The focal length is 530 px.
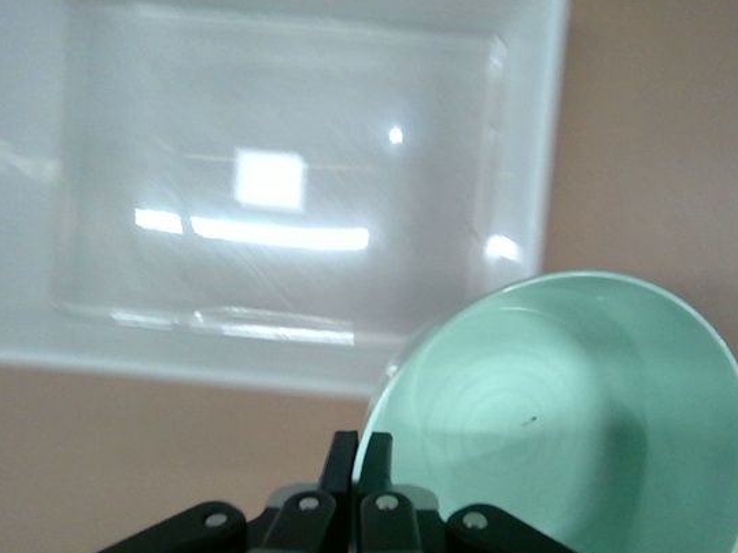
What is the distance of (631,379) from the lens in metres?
0.18

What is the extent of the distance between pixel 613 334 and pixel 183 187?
0.981 ft

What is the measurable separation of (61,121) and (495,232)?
1.007 ft

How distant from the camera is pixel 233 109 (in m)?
0.37

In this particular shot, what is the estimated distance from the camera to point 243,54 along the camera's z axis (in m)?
0.37

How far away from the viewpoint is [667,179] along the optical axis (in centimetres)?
35.4

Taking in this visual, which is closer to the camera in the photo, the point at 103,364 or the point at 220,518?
the point at 220,518

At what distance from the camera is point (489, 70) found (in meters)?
0.36

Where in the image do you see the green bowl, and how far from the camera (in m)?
(597, 430), 0.191 m

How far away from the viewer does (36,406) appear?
15.12 inches

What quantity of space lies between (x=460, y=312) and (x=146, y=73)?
315 mm

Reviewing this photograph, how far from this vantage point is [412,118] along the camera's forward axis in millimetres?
362

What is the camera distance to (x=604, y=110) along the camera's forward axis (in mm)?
355

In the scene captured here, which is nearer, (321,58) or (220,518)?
(220,518)

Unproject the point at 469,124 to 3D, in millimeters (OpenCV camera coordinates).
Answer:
(69, -104, 360)

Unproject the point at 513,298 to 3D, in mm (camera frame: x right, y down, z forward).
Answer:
(50, 8, 182)

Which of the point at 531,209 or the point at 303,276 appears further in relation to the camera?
the point at 303,276

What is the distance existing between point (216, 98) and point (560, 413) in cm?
30.3

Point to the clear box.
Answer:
(527,113)
